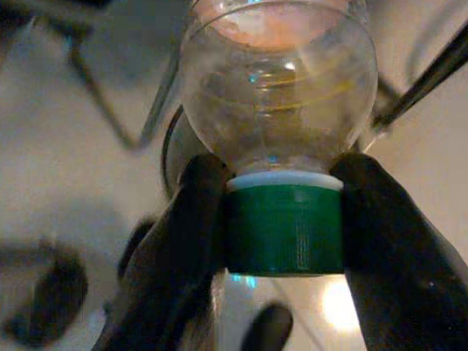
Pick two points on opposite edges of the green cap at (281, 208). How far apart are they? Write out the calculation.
Real size ≈ 2.1 cm
Edge pixels: (281, 171), (282, 276)
Apparent size = √((282 - 281)² + (276 - 171)²) = 105 px
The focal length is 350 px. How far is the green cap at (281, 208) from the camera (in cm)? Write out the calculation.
Distance from the camera = focal length × real size / apparent size = 350 × 2.1 / 105 = 7.0 cm
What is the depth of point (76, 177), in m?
0.722
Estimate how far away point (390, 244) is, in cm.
6.3
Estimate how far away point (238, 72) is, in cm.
9.6
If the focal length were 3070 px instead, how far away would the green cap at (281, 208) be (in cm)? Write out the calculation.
Distance from the camera = focal length × real size / apparent size = 3070 × 2.1 / 105 = 61.4 cm
